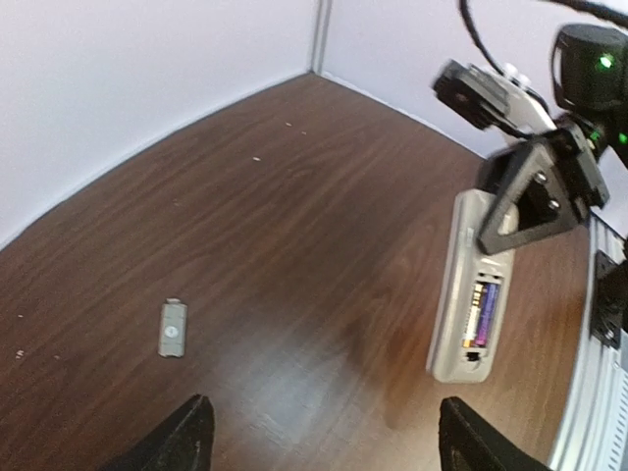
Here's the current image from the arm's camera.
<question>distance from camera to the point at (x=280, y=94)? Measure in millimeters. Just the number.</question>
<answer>613</answer>
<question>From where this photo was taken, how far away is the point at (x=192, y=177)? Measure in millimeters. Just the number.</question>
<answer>440</answer>
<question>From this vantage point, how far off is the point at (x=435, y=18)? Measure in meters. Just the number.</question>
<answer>0.519</answer>
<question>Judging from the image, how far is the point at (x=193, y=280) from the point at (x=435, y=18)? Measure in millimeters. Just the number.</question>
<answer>631</answer>
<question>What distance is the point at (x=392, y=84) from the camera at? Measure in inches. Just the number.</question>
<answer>26.4</answer>
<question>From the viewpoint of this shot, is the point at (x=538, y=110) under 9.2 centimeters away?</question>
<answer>No</answer>
